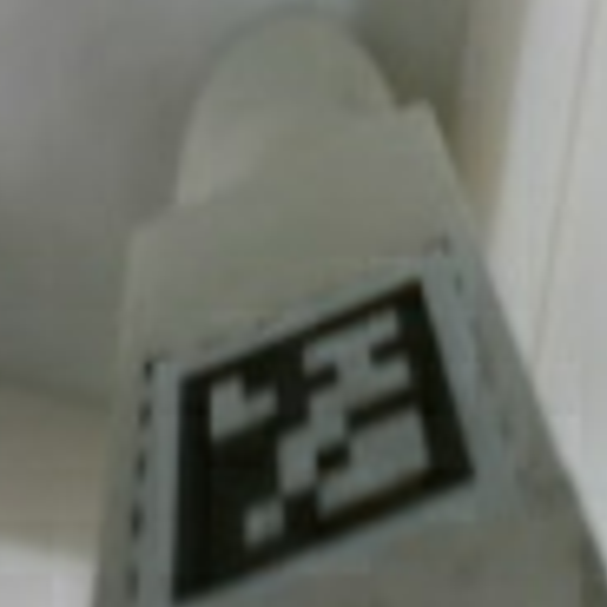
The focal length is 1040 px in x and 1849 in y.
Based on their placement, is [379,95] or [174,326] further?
[379,95]

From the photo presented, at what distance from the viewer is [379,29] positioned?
0.138 meters

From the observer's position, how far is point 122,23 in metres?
0.136

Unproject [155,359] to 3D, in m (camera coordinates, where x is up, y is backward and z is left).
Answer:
(-0.003, -0.086, 0.012)

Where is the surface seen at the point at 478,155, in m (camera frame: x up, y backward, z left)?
(0.010, -0.127, -0.021)

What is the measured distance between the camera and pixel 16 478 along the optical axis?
5.03 inches

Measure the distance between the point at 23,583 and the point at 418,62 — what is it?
6.3 centimetres

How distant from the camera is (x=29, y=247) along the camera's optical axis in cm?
14.1

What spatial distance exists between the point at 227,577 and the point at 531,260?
6.1 centimetres

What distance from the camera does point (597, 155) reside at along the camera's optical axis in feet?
0.377

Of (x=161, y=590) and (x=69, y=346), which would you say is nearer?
(x=161, y=590)

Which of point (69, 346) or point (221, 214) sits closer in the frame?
point (221, 214)

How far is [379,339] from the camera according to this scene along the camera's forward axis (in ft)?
0.259

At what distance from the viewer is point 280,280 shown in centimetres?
8.9

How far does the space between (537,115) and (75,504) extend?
0.060 meters

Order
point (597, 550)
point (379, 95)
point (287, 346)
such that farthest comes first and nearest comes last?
point (379, 95)
point (287, 346)
point (597, 550)

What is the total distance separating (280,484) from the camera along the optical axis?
0.229ft

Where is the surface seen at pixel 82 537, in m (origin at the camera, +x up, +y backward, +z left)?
(-0.016, -0.123, 0.026)

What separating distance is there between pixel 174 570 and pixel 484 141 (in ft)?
0.221

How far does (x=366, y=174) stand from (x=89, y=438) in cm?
5.5

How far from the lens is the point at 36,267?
14.1 cm

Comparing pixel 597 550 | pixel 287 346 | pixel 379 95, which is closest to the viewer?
pixel 597 550

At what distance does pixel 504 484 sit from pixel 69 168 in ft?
0.291
